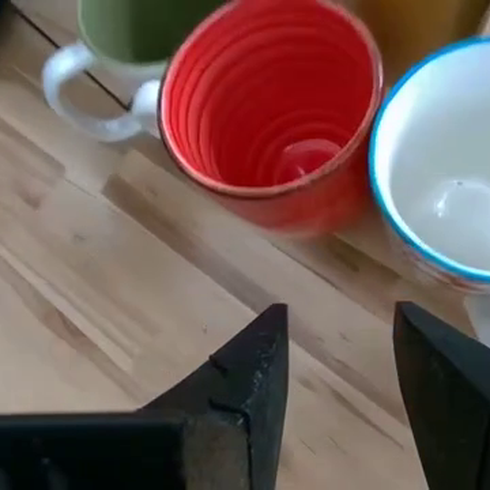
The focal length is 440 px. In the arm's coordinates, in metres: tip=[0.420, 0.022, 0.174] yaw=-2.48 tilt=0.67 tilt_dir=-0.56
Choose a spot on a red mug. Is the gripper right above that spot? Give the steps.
Red mug: pixel (274, 109)
Spot straight below the gripper: (395, 348)
Gap right in the image: about -0.048 m
Gap up in the image: about 0.117 m
Image right, in the arm's axes = (cos(yaw), sin(yaw)) = (cos(-2.48), sin(-2.48)) = (-0.789, -0.614)
Image up, in the arm's axes = (-sin(yaw), cos(yaw)) = (0.614, -0.789)
Move = gap right * image right + gap up * image up = -0.048 * (-0.789, -0.614) + 0.117 * (0.614, -0.789) = (0.110, -0.063) m
Goal = tip + move = (0.420, 0.022) + (0.110, -0.063) = (0.530, -0.041) m
Distance to move = sqrt(0.110^2 + (-0.063)^2) = 0.127 m
Lined up (within 0.02 m)? 0.127 >= 0.02, so no
